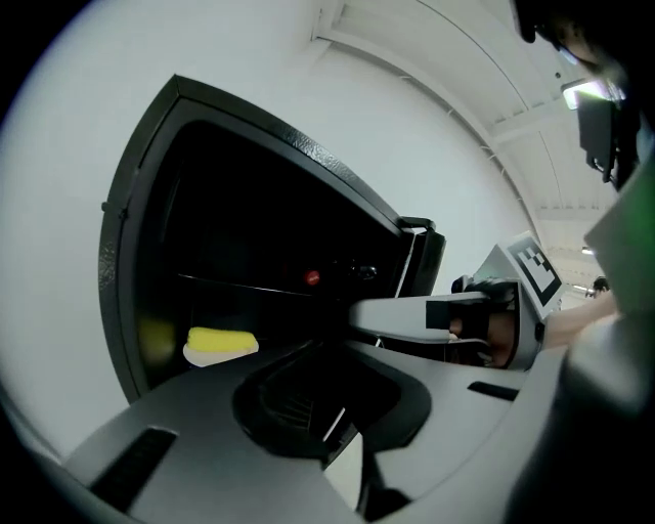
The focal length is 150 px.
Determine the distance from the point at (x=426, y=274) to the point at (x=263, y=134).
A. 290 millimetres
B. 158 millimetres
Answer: A
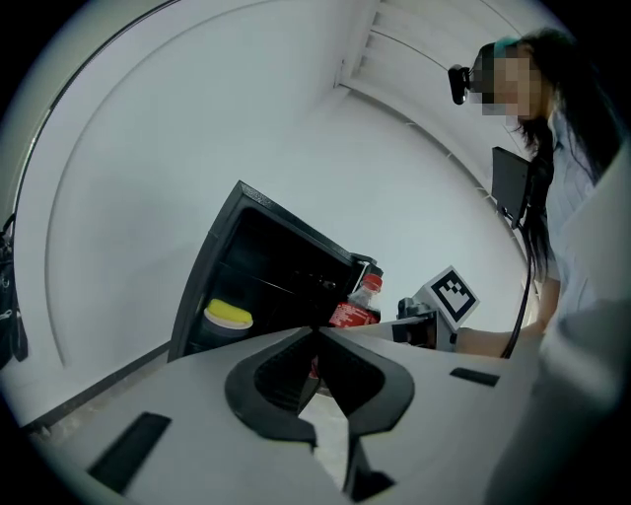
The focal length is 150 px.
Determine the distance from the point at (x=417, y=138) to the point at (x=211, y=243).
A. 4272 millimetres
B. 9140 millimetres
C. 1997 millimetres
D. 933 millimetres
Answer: C
